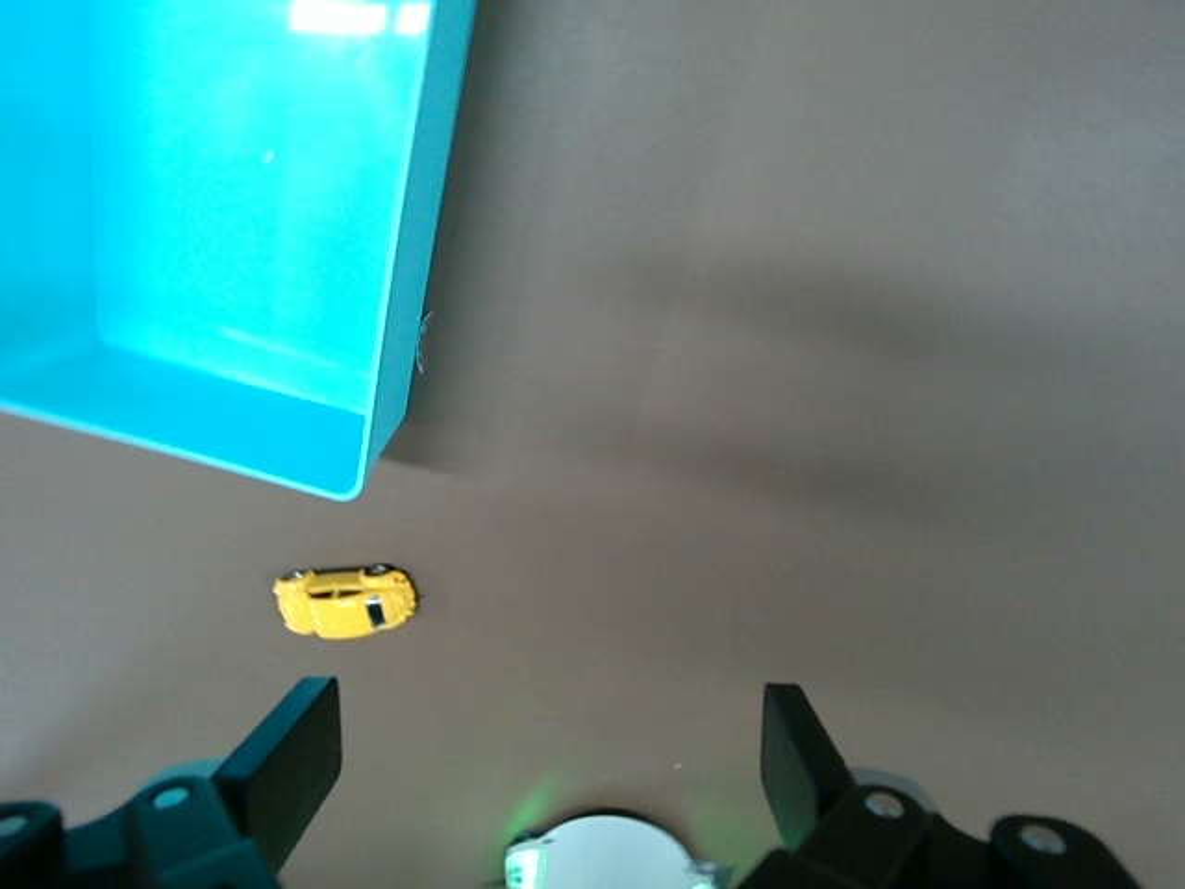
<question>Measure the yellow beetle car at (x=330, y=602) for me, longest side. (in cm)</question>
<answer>10.6 cm.</answer>
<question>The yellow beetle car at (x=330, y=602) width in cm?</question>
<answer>5.1 cm.</answer>
